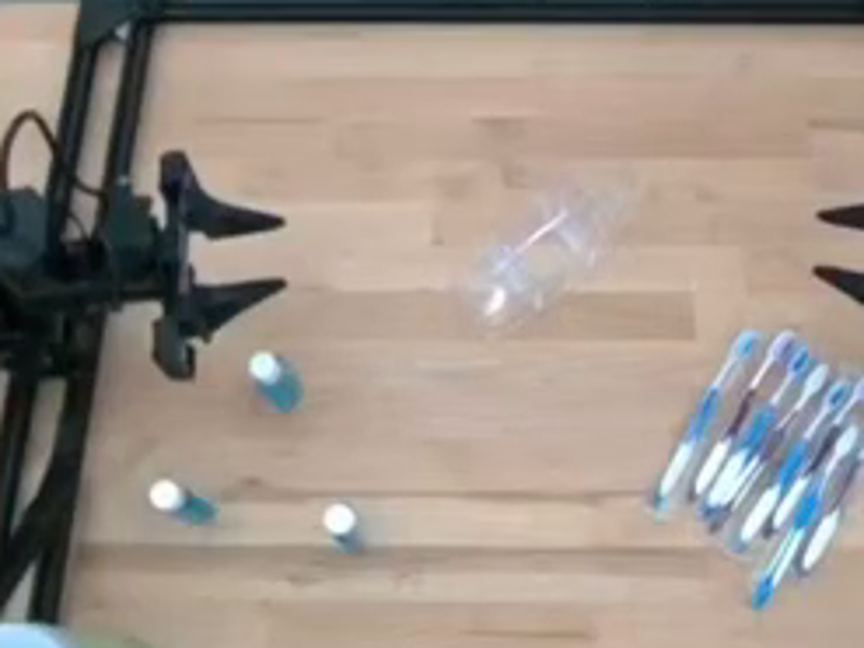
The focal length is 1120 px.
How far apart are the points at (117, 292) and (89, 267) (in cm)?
2.8
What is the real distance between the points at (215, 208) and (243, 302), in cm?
8.1
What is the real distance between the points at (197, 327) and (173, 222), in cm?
9.9
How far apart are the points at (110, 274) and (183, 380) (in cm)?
9.8
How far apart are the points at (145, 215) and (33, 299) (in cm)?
12.4
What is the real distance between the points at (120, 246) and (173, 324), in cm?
7.1
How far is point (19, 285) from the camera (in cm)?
81.8
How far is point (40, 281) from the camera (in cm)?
82.3
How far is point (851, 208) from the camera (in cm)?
88.4
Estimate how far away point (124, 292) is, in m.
0.862
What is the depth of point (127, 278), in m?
0.839
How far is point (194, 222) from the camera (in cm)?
91.0
